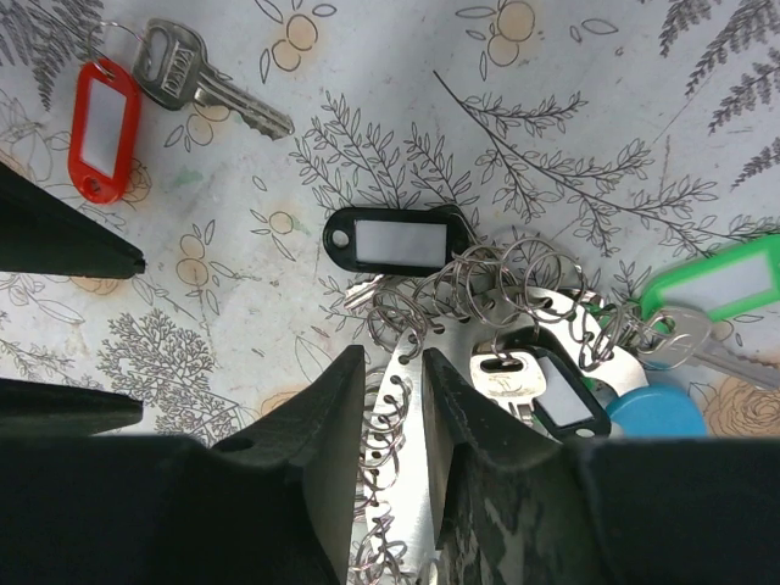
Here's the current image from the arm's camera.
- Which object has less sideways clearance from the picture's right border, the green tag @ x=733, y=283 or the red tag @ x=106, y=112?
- the green tag
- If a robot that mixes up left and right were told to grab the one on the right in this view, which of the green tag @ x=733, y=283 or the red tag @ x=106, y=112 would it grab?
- the red tag
